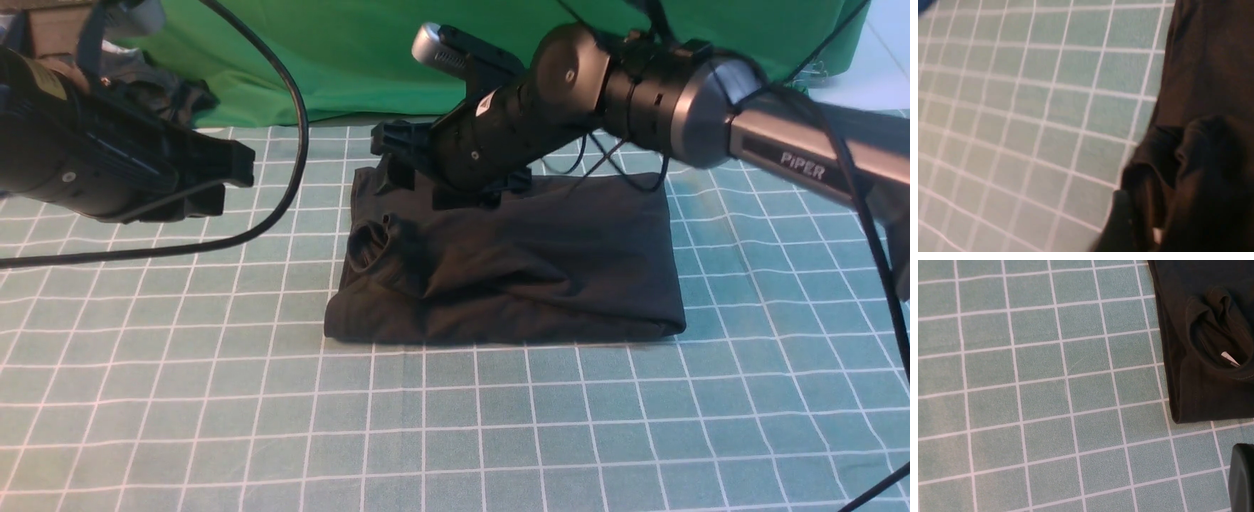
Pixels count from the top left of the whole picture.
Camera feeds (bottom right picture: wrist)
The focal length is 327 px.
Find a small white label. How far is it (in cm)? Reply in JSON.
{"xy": [1229, 359], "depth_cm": 35.2}
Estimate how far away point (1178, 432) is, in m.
0.342
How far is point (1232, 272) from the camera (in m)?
0.388
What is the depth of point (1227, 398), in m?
0.349
